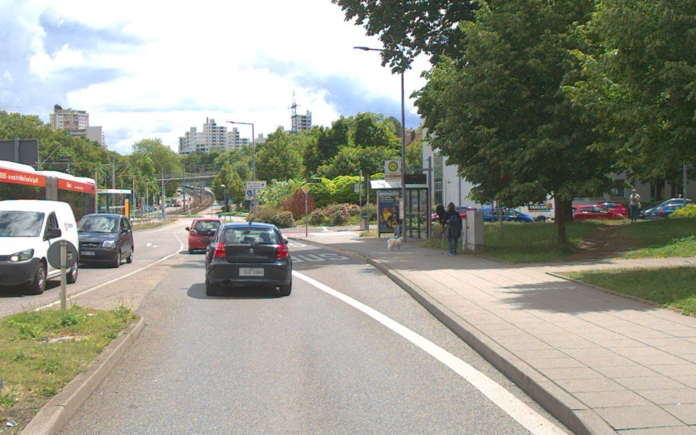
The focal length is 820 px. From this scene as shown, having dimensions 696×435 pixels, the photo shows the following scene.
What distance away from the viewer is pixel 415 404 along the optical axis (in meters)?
6.89

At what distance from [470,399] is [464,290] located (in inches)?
325

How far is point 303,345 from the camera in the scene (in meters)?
10.00

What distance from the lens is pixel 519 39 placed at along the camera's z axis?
23.1 m

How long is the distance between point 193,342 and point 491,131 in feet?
47.2

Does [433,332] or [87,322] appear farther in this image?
[433,332]

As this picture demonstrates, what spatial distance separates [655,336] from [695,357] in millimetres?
1300

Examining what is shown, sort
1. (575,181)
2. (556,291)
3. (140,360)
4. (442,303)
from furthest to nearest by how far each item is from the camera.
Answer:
(575,181) → (556,291) → (442,303) → (140,360)

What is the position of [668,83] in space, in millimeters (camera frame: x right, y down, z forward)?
(5762, -2296, 14960)

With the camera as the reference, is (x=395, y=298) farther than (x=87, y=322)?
Yes

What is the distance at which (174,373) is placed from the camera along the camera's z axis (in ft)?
26.8

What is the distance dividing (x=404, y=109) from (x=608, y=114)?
1995cm

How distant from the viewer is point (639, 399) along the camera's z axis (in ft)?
21.2

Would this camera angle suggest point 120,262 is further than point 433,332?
Yes

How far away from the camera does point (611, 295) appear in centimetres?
1389

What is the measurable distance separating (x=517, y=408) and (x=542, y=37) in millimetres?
17286

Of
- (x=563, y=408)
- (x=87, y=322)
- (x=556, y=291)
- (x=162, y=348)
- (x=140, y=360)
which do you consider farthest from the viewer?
(x=556, y=291)

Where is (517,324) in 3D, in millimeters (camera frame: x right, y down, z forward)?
(2186, 1320, 10702)

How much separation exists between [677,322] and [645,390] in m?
4.04

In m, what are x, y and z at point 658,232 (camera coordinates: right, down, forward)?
(10.08, 0.48, 27.08)

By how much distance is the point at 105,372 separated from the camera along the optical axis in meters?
7.59

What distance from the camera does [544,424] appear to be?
20.5 ft

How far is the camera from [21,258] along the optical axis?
15610mm
